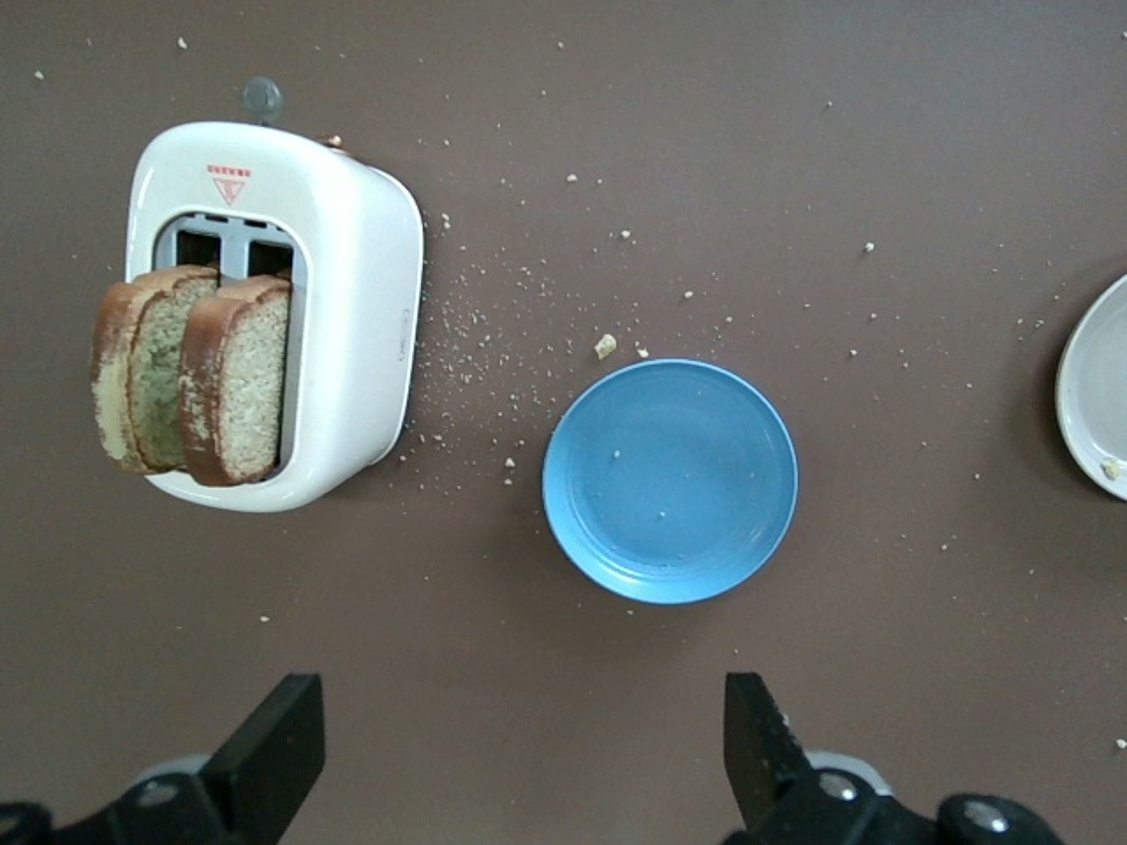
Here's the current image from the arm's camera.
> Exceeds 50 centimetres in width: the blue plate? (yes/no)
No
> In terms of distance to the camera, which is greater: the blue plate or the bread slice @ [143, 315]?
blue plate
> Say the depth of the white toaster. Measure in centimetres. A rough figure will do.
37
